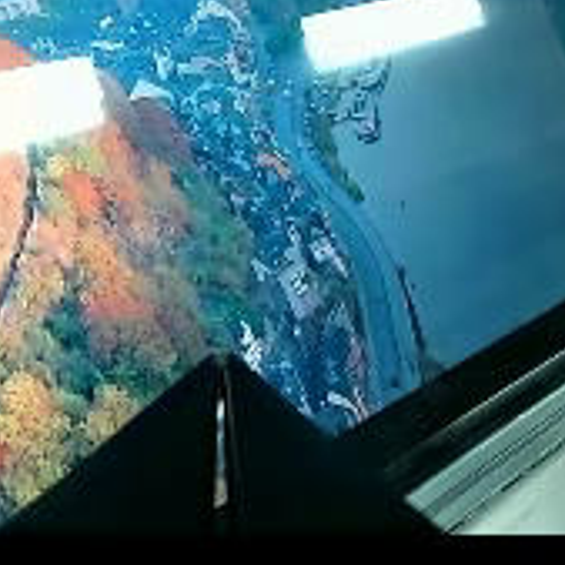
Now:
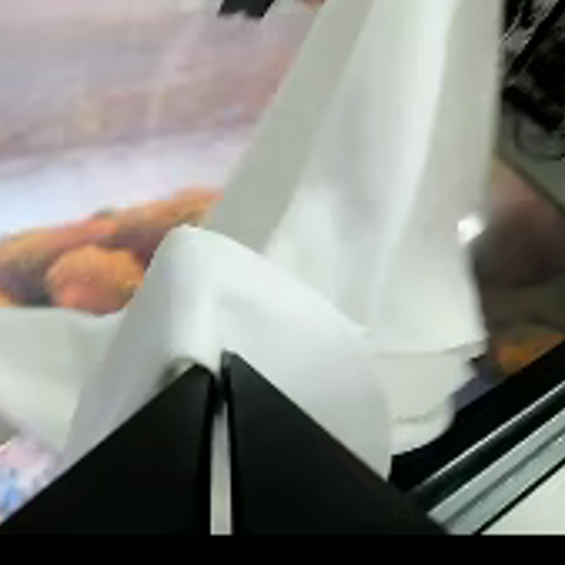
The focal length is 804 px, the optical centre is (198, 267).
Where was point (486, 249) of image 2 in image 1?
out of view
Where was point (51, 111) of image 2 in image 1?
out of view
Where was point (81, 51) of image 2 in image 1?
out of view
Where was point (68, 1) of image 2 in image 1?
out of view
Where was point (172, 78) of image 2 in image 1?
out of view
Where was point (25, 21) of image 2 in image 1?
out of view
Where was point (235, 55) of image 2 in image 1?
out of view
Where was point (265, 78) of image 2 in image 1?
out of view
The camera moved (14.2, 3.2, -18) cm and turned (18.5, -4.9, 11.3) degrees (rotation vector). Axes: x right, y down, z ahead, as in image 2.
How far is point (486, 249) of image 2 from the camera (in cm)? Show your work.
Match in image 1: out of view, so can't triangulate
Depth by eye: about 93.7 cm
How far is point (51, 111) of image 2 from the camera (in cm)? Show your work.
Match in image 1: out of view, so can't triangulate
Depth by eye: about 87.2 cm
